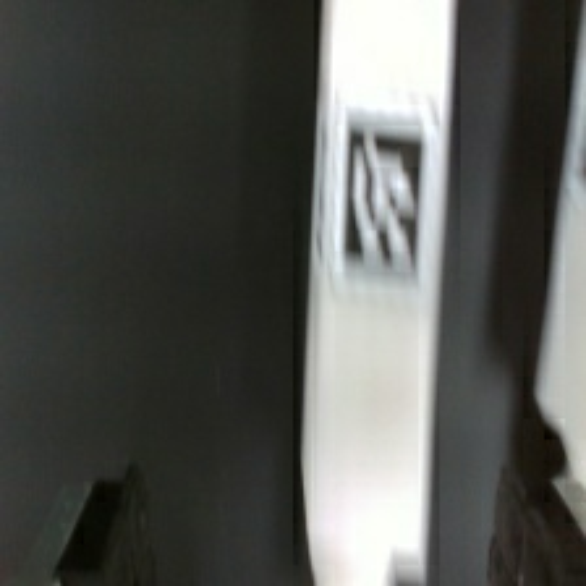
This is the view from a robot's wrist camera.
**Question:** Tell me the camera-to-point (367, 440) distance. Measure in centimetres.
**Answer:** 10.7cm

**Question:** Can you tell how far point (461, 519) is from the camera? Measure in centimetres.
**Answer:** 14.2cm

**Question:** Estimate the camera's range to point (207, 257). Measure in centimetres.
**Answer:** 13.3cm

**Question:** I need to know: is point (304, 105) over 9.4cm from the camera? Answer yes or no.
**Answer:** yes

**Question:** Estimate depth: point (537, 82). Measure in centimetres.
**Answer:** 13.5cm

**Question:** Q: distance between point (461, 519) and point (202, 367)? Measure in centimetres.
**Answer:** 9.3cm

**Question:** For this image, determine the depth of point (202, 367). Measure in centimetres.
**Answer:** 13.5cm

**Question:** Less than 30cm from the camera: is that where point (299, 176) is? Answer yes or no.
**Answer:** yes

